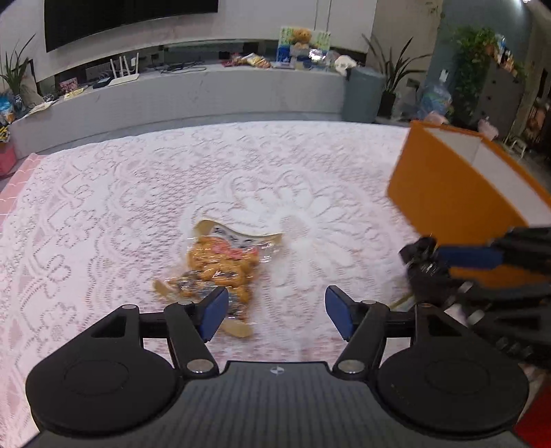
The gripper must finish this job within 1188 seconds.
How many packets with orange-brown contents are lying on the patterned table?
There is one packet on the table.
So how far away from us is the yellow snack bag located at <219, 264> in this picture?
About 8.3 inches.
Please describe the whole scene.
A table with a pale patterned covering has a packet with orange-brown contents lying on it and an orange-brown box at the right. Black gripper parts show along the bottom, and another dark mechanical arm reaches in from the right. Behind the table is a long counter with plants and assorted items.
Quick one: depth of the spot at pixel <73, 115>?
About 45.4 inches.
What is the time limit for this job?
The time limit is 1188 seconds.
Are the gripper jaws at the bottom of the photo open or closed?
Open, with a gap between
